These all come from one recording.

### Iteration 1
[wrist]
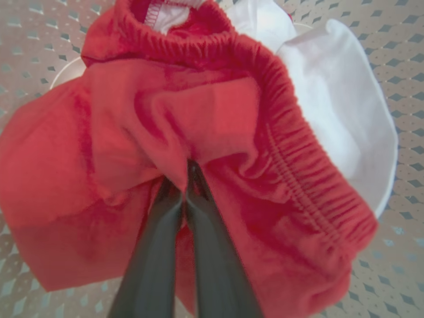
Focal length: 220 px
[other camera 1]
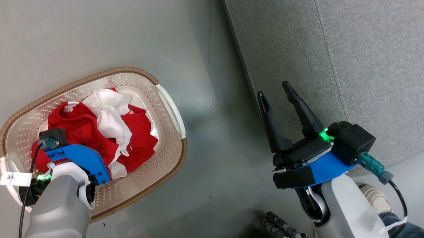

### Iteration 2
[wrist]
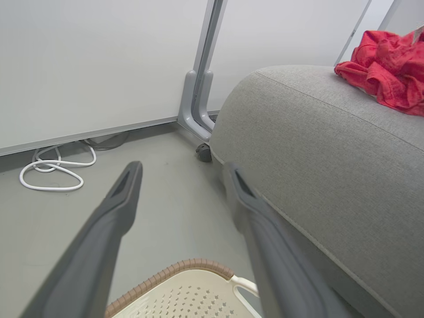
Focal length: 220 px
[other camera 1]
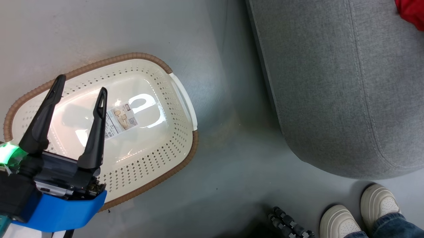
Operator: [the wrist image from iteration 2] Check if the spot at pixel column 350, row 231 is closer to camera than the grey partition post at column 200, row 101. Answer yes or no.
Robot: Yes.
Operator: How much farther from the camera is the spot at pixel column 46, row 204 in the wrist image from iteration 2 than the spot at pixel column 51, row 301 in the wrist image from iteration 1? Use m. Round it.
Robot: 0.32 metres.
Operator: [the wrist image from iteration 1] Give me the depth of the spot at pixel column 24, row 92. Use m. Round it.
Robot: 0.11 metres.
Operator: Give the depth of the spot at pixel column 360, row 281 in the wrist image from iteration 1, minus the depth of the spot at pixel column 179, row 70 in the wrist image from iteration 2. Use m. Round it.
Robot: -0.48 metres.
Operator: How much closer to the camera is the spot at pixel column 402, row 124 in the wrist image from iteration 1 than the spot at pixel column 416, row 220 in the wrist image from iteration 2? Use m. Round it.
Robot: 0.13 metres.
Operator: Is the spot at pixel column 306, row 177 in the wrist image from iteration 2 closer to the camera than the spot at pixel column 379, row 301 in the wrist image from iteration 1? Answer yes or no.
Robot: No.
